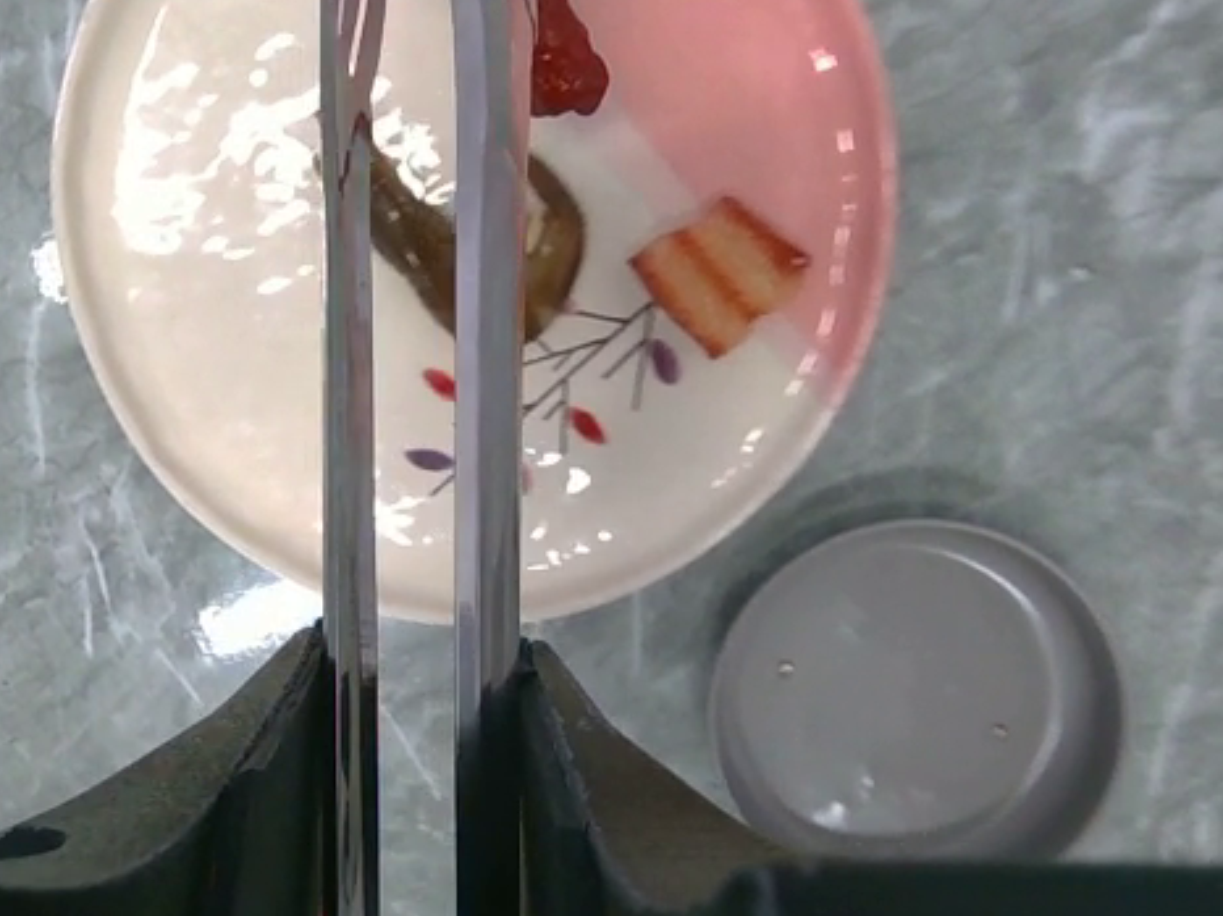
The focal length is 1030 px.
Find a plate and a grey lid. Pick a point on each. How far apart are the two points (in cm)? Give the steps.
Plate: pixel (717, 3), depth ≈ 24.7 cm
Grey lid: pixel (914, 699), depth ≈ 30.3 cm
Difference across the image ≈ 19.1 cm
Depth difference = 30.3 - 24.7 = 5.6 cm
Total distance = sqrt(difference across the image^2 + depth difference^2) = sqrt(19.1^2 + 5.6^2) = 19.9 cm
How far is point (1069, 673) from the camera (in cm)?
29.2
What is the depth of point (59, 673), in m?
0.30
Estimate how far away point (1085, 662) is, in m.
0.29
